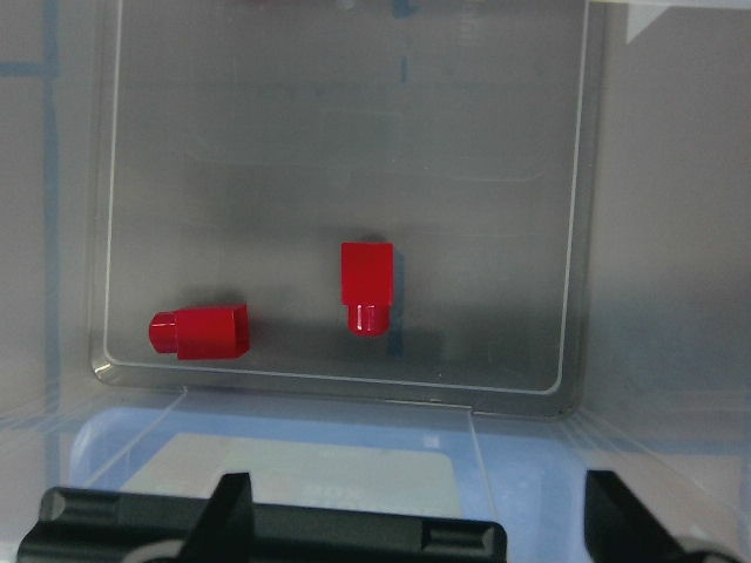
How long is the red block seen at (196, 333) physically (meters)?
The estimated length of the red block seen at (196, 333) is 0.057 meters.
